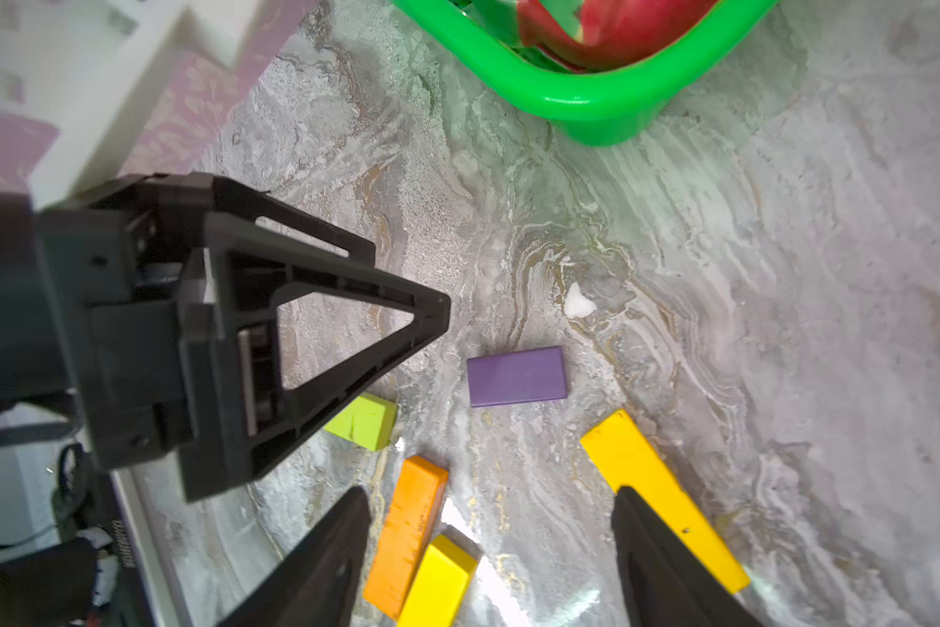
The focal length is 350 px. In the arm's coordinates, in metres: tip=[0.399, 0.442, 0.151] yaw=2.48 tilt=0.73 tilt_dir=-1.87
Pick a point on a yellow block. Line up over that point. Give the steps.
Yellow block: pixel (445, 571)
Going straight down, the gripper lands at: (552, 441)
Offset right in the image ≈ -0.064 m
Offset up in the image ≈ -0.071 m
Image right, in the arm's axes = (cos(yaw), sin(yaw)) = (cos(2.48), sin(2.48)) = (-0.789, 0.614)
Image up, in the arm's axes = (-sin(yaw), cos(yaw)) = (-0.614, -0.789)
Move = offset right * image right + offset up * image up = -0.064 * (-0.789, 0.614) + (-0.071) * (-0.614, -0.789) = (0.094, 0.017) m
Goal = tip + move = (0.399, 0.442) + (0.094, 0.017) = (0.493, 0.459) m
Length of the move = sqrt(0.094^2 + 0.017^2) = 0.096 m
Lined up before the move (within 0.02 m)? 0.096 >= 0.02, so no
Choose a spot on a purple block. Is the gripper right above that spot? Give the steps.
Purple block: pixel (515, 377)
Going straight down, the gripper lands at: (552, 441)
Offset right in the image ≈ -0.018 m
Offset up in the image ≈ 0.036 m
Image right, in the arm's axes = (cos(yaw), sin(yaw)) = (cos(2.48), sin(2.48)) = (-0.789, 0.614)
Image up, in the arm's axes = (-sin(yaw), cos(yaw)) = (-0.614, -0.789)
Move = offset right * image right + offset up * image up = -0.018 * (-0.789, 0.614) + 0.036 * (-0.614, -0.789) = (-0.008, -0.039) m
Goal = tip + move = (0.399, 0.442) + (-0.008, -0.039) = (0.391, 0.403) m
Length of the move = sqrt((-0.008)^2 + (-0.039)^2) = 0.040 m
Lined up (within 0.02 m)? 0.040 >= 0.02, so no
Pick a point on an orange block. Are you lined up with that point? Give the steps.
Orange block: pixel (418, 495)
Going straight down, the gripper lands at: (552, 441)
Offset right in the image ≈ -0.084 m
Offset up in the image ≈ -0.032 m
Image right, in the arm's axes = (cos(yaw), sin(yaw)) = (cos(2.48), sin(2.48)) = (-0.789, 0.614)
Image up, in the arm's axes = (-sin(yaw), cos(yaw)) = (-0.614, -0.789)
Move = offset right * image right + offset up * image up = -0.084 * (-0.789, 0.614) + (-0.032) * (-0.614, -0.789) = (0.086, -0.026) m
Goal = tip + move = (0.399, 0.442) + (0.086, -0.026) = (0.485, 0.416) m
Length of the move = sqrt(0.086^2 + (-0.026)^2) = 0.090 m
Lined up (within 0.02 m)? 0.090 >= 0.02, so no
